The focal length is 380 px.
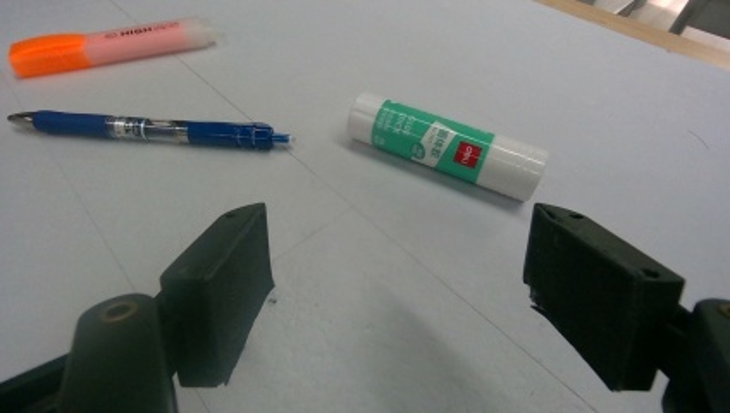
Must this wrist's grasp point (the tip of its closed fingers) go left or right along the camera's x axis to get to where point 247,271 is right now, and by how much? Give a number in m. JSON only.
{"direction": "left", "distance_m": 0.036}

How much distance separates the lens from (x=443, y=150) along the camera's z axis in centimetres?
17.8

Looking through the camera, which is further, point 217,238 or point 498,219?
point 498,219

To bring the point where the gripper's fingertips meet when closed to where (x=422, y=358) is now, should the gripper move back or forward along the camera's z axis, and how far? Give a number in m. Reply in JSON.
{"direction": "forward", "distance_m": 0.021}

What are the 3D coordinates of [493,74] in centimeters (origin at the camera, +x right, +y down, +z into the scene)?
(9.0, -9.2, 26.1)

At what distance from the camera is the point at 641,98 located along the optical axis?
9.89 inches

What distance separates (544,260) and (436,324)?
6.3 centimetres

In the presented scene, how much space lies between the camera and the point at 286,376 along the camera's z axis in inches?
5.02

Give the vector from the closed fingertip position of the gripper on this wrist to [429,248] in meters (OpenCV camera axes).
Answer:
(0.020, 0.012, 0.052)

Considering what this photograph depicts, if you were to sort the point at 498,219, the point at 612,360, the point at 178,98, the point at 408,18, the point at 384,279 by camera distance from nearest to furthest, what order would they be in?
1. the point at 612,360
2. the point at 384,279
3. the point at 498,219
4. the point at 178,98
5. the point at 408,18

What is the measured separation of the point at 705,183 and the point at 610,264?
19.1 centimetres

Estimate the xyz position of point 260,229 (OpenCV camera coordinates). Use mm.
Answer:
(-26, 6, 96)

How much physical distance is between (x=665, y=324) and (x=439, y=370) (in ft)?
0.26

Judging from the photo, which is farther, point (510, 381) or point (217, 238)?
point (510, 381)

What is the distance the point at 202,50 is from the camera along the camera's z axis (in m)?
0.26

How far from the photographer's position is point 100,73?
24.0 centimetres

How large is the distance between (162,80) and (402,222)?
0.18m

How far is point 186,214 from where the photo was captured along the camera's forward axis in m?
0.17

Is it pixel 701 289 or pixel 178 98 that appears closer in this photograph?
pixel 701 289

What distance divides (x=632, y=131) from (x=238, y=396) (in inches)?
10.04

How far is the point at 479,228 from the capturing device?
0.566ft

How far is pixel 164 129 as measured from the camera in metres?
0.19

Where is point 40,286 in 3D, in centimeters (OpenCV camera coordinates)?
(-12.6, 3.1, 14.4)

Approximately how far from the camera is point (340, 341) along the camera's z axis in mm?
136

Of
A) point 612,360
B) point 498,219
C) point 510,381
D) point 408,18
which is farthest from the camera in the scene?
point 408,18

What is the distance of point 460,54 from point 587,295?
24.1 centimetres

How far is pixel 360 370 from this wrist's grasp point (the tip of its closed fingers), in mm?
55
